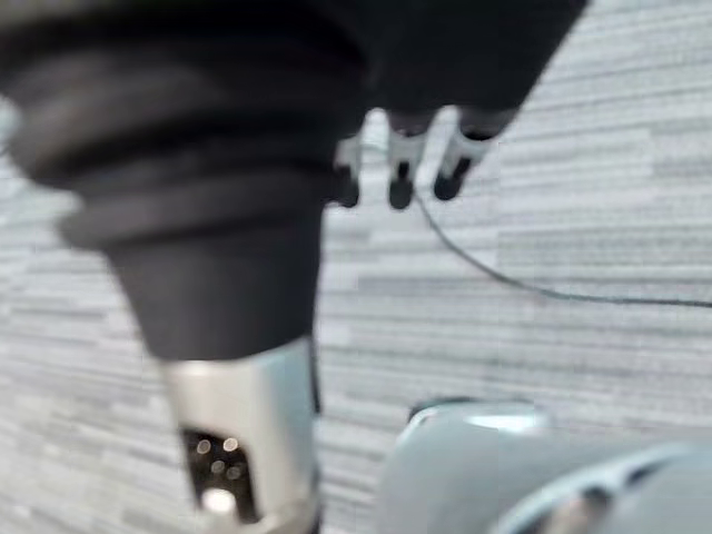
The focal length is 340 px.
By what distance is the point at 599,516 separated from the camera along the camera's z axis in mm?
144

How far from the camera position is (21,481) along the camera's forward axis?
0.856 metres

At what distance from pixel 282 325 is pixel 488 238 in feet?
1.911

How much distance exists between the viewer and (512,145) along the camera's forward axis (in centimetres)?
60.4

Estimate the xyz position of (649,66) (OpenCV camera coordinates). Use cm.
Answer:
(51.2, -36.1, 55.2)

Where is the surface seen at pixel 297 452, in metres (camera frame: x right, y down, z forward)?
(-0.012, 0.042, 0.081)

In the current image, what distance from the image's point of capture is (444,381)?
549 millimetres

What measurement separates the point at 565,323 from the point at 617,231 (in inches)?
6.47

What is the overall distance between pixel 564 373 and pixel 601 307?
11.3cm

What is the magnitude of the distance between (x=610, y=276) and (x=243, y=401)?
0.603 metres

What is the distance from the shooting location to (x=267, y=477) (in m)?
0.079

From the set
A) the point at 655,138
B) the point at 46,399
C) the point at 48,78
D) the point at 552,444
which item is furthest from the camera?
the point at 46,399

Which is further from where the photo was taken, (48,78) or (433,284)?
(433,284)

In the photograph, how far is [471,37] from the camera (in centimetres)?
6.5

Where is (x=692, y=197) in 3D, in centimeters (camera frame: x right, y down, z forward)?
(51.6, -12.2, 48.9)

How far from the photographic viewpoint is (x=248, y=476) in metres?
0.077

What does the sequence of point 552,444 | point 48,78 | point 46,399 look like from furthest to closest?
point 46,399
point 552,444
point 48,78

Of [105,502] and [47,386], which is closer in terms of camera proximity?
[105,502]

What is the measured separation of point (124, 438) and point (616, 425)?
949 millimetres

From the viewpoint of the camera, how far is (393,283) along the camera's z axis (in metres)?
0.623

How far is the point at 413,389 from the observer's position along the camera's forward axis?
22.16 inches

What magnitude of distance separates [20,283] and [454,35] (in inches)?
59.42

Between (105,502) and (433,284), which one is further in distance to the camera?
(105,502)
